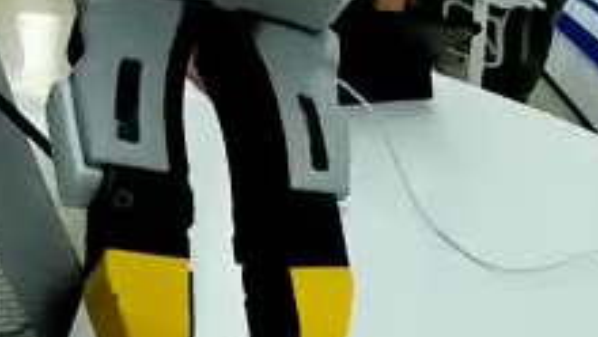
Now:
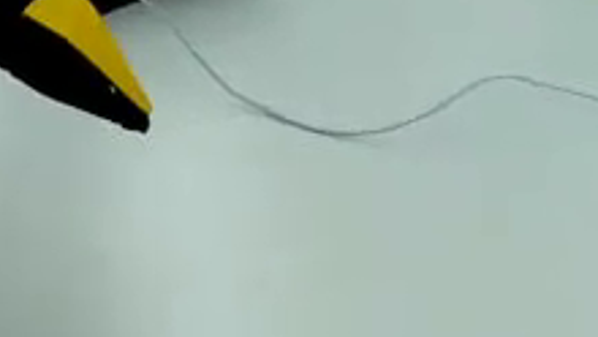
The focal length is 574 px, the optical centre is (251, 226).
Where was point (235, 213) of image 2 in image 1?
[415, 300]
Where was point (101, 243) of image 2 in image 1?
hidden
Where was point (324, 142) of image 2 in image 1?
[476, 267]
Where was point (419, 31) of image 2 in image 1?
[549, 196]
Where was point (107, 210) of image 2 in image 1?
hidden
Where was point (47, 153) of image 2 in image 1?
hidden
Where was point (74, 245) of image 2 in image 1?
hidden
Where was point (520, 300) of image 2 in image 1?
out of view
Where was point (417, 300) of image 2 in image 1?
out of view
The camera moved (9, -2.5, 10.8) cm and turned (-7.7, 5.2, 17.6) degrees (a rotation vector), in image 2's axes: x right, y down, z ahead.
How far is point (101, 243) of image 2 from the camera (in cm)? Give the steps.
Same point in image 1: hidden, so can't triangulate
Depth by eye ≈ 26.9 cm
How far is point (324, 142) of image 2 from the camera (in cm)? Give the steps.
Same point in image 1: (476, 267)
Lens distortion: too large to triangulate
Depth by eye ≈ 34.1 cm
